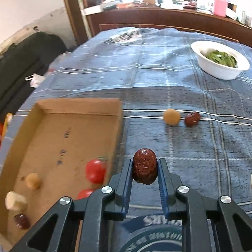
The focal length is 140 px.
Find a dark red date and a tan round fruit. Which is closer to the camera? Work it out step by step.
Dark red date: at (145, 170), depth ≈ 11.0 cm
Tan round fruit: at (33, 180), depth ≈ 15.2 cm
Compare the depths: 11.0 < 15.2
Closer to the camera: dark red date
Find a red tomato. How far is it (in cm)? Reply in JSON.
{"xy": [95, 170], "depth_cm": 15.8}
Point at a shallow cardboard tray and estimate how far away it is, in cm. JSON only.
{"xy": [65, 114], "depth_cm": 25.0}
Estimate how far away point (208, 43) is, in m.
0.30
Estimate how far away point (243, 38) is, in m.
0.50
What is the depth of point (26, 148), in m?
0.20
